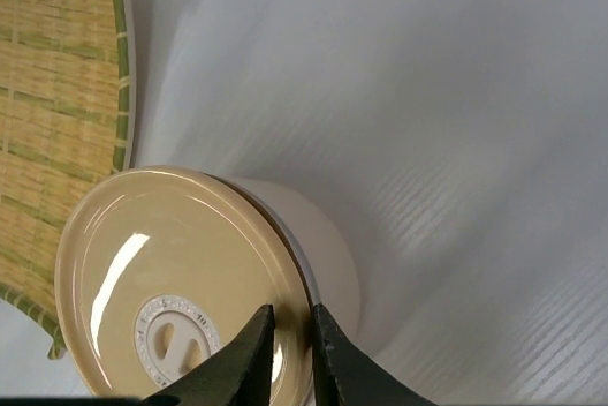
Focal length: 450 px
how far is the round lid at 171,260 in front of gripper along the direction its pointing 0.9in or so.
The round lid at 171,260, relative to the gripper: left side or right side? The answer is left.
